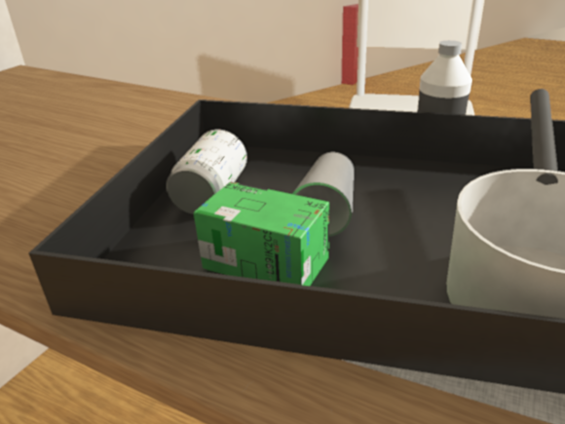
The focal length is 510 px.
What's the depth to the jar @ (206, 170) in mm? 609 millimetres
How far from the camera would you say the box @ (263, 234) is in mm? 483 millimetres
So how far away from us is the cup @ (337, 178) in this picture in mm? 570 millimetres
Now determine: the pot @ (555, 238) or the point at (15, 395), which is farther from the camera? The point at (15, 395)
